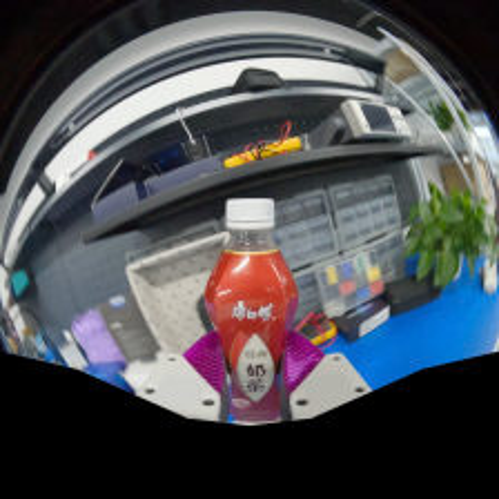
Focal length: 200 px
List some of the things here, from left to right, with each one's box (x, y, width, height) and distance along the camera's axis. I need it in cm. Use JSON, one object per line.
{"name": "dark blue box", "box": [91, 183, 56, 40], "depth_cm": 36.0}
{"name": "white fabric basket", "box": [127, 232, 102, 122], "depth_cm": 46.0}
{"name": "dark blue box", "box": [145, 156, 78, 40], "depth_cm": 40.8}
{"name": "yellow multimeter", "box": [225, 136, 78, 33], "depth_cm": 36.5}
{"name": "clear plastic organizer box", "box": [274, 189, 65, 81], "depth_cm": 49.1}
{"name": "clear plastic organizer box", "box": [316, 252, 69, 64], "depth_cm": 46.8}
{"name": "clear plastic organizer box", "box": [327, 176, 74, 74], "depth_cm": 49.8}
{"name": "black box", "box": [334, 296, 56, 47], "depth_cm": 40.9}

